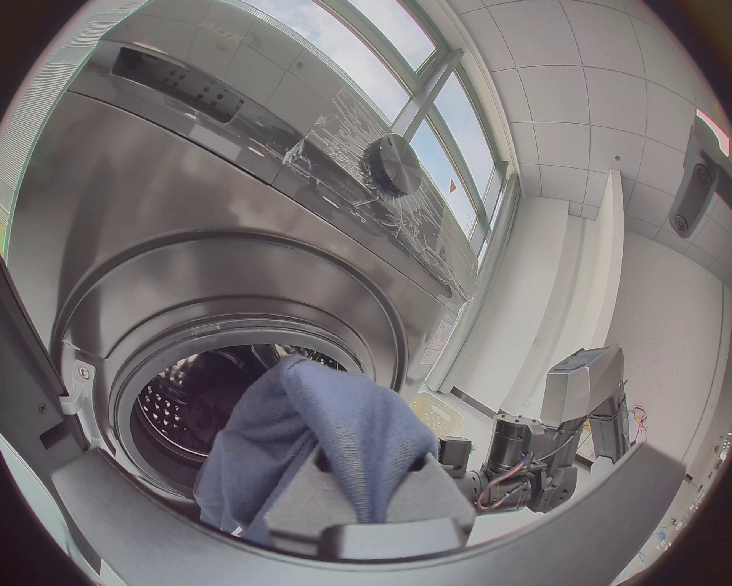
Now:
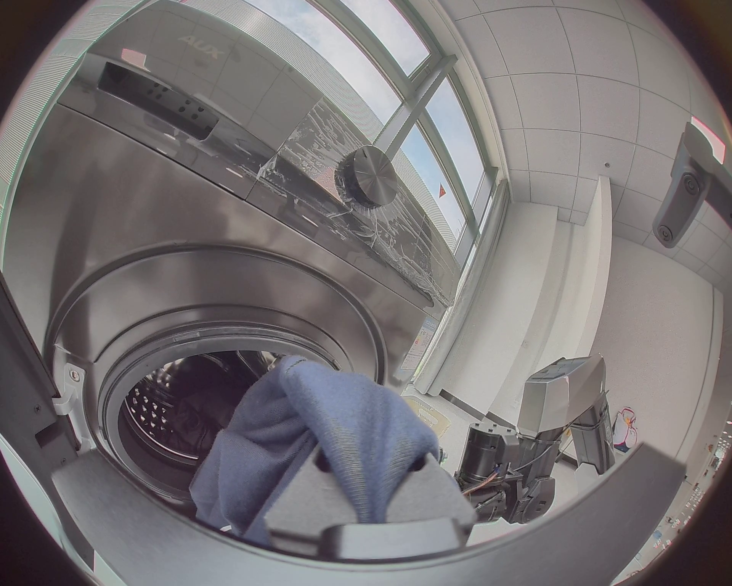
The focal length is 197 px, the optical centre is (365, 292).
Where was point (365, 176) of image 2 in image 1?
[391, 164]
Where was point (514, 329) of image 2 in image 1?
[526, 326]
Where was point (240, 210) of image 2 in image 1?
[264, 196]
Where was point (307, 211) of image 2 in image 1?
[334, 198]
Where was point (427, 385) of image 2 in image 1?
[439, 383]
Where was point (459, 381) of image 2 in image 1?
[471, 379]
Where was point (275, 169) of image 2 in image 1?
[302, 155]
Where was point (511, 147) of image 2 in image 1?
[520, 141]
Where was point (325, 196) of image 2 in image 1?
[352, 183]
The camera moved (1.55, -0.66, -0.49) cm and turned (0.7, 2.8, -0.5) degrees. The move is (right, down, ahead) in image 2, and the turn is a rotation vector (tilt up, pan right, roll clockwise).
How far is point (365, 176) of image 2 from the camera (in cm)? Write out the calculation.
In image 1: (391, 164)
Lens distortion: too large to triangulate
Estimated depth ~ 15.7 cm
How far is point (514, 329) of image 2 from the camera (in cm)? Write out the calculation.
In image 1: (526, 326)
Lens distortion: too large to triangulate
Estimated depth ~ 187.7 cm
